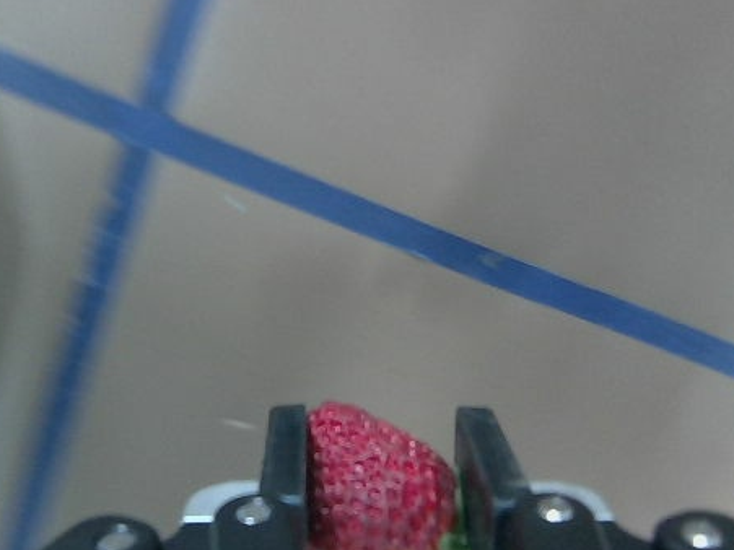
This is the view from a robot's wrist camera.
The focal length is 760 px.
- pixel [729, 173] distance from lens (cm): 22.0
- depth to pixel [139, 319] (cm): 21.3
- pixel [729, 173]–pixel [267, 544] distance (cm): 17.6
- pixel [227, 405] depth from viewpoint (cm): 22.6
- pixel [267, 544] camera distance (cm): 10.4
